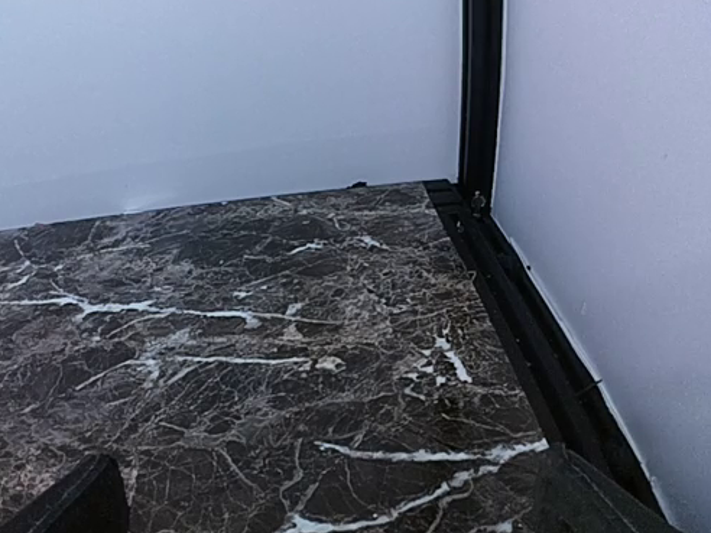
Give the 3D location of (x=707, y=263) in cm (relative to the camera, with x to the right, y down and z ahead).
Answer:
(16.9, 0.1, 19.8)

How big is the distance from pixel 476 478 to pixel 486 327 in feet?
0.356

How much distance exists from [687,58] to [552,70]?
5.95 inches

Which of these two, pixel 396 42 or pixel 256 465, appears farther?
pixel 396 42

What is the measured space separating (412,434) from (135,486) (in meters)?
0.143

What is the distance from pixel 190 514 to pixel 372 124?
1.232 feet

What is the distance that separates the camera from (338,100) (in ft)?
1.467

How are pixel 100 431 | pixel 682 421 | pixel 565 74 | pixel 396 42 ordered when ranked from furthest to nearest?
1. pixel 396 42
2. pixel 565 74
3. pixel 100 431
4. pixel 682 421

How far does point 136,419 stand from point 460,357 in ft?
0.621

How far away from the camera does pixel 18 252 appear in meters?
0.398

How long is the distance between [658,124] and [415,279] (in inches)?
7.50

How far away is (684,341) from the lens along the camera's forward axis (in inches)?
8.64

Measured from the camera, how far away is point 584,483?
7.8 centimetres

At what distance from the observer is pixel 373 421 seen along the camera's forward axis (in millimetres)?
251

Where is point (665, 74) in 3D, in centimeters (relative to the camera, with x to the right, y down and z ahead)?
(16.1, -9.6, 20.8)

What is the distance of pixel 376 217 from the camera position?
0.418 m

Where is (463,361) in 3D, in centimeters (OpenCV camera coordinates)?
(6.3, 5.6, 28.2)

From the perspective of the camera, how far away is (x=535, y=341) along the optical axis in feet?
1.015

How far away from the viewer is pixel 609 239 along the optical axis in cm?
29.0

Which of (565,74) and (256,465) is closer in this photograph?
(256,465)

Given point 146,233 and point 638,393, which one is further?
point 146,233

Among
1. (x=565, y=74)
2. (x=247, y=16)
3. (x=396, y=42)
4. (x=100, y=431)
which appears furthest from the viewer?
(x=396, y=42)

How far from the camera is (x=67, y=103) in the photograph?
407 millimetres
